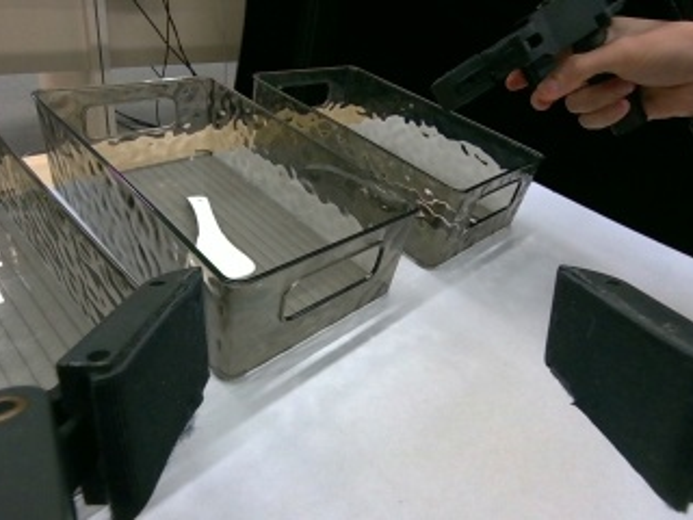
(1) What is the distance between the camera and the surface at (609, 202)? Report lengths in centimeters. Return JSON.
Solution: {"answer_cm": 76.3}
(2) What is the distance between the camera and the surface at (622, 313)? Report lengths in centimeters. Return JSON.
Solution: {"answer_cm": 8.1}
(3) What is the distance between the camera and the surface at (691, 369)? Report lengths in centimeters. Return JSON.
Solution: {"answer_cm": 6.8}
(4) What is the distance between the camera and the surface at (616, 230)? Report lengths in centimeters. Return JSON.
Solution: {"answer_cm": 52.9}
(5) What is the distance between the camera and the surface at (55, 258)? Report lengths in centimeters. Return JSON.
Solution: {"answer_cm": 28.3}
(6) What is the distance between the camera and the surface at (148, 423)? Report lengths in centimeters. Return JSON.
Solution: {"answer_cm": 6.9}
